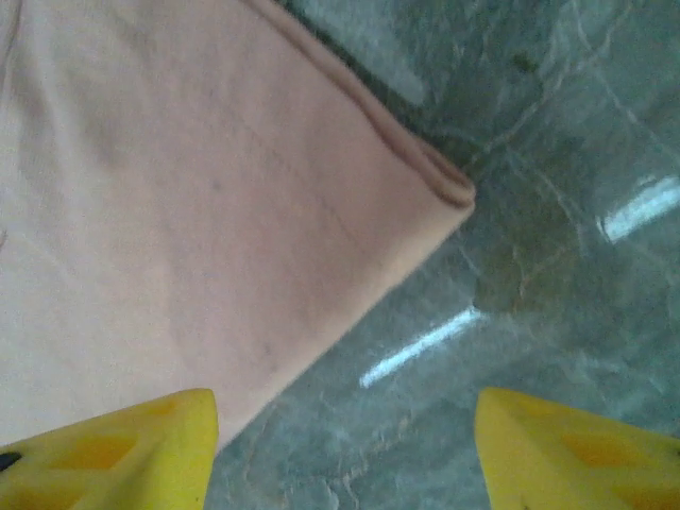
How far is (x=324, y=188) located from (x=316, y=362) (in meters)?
0.058

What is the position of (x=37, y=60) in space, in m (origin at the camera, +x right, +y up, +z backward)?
(-0.077, 0.048, -0.104)

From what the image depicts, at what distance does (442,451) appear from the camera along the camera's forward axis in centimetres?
13.6

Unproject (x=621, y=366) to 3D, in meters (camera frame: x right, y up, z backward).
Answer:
(0.070, -0.029, -0.104)

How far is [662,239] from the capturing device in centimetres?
8.7

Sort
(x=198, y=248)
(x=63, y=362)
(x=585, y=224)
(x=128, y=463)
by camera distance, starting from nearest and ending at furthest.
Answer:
(x=128, y=463) < (x=585, y=224) < (x=198, y=248) < (x=63, y=362)

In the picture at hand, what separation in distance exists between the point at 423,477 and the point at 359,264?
3.45 inches

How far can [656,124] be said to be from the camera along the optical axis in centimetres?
7.7

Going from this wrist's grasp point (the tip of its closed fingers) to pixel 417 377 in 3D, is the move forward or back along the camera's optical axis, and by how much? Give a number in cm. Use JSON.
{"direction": "forward", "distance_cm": 3.0}

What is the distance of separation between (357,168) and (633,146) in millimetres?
56

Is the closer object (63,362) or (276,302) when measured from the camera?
(276,302)

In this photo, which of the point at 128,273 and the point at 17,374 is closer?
the point at 128,273

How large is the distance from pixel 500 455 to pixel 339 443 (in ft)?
0.262

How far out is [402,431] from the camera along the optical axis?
0.136m

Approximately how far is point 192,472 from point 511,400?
0.212ft

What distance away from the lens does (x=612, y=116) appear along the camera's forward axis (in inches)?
3.09

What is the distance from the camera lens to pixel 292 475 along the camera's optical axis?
0.165m

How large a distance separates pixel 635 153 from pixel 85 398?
21.1 cm

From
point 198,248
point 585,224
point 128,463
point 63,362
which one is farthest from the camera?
point 63,362

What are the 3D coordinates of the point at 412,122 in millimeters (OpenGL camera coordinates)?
(15, 27, -88)

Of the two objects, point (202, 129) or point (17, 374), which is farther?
point (17, 374)

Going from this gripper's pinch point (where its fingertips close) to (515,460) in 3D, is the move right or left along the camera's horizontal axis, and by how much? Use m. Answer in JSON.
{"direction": "right", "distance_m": 0.030}

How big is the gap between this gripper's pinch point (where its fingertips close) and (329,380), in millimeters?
40

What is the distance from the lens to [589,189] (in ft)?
0.281

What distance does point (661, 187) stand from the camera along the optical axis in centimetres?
8.2

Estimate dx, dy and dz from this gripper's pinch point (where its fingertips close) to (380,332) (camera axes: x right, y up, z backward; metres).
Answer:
(0.010, 0.012, -0.025)

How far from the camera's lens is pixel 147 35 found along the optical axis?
0.307 ft
